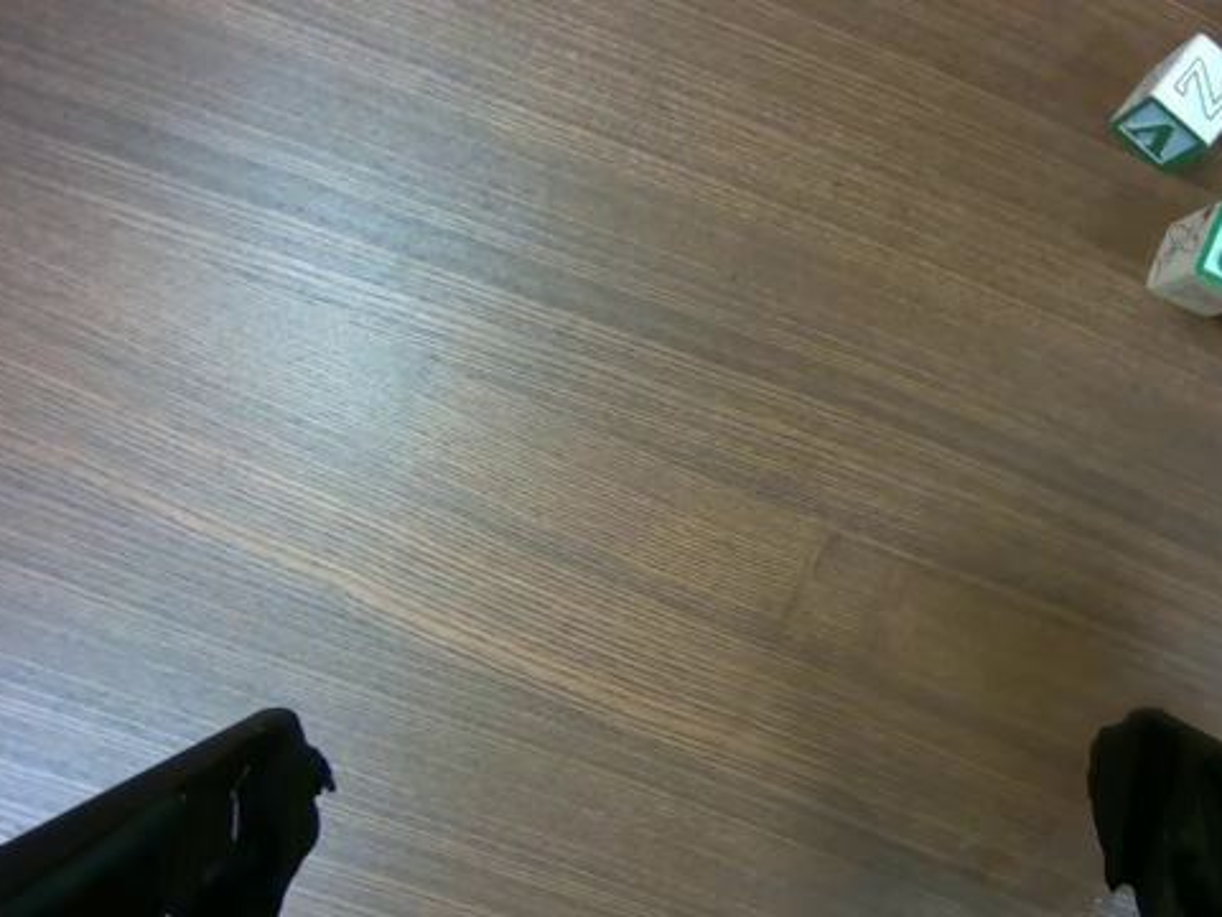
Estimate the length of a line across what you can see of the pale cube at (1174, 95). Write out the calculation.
Real size ≈ 3.4 cm
Edge pixels: (1150, 73), (1218, 135)
Apparent size = √((1218 − 1150)² + (135 − 73)²) = 92 px
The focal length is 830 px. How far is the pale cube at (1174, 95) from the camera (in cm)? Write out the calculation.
Depth = focal length × real size ÷ apparent size = 830 × 3.4 ÷ 92 = 30.7 cm
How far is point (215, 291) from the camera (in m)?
0.31
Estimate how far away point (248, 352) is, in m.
0.31
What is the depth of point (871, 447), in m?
0.33
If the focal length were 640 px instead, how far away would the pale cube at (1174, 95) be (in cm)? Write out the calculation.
Depth = focal length × real size ÷ apparent size = 640 × 3.4 ÷ 92 = 23.7 cm
